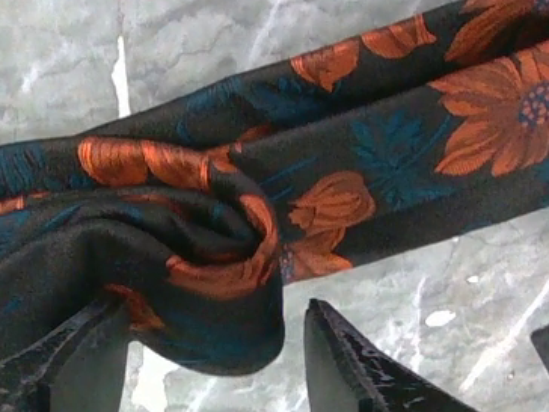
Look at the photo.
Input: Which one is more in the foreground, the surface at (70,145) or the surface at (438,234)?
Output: the surface at (70,145)
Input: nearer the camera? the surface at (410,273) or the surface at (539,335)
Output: the surface at (539,335)
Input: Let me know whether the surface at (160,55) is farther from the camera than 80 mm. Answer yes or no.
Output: yes
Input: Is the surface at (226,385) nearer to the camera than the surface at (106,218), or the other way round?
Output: the surface at (106,218)
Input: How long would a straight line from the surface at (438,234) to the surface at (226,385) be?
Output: 76 mm
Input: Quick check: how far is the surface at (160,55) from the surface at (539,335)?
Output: 105 mm
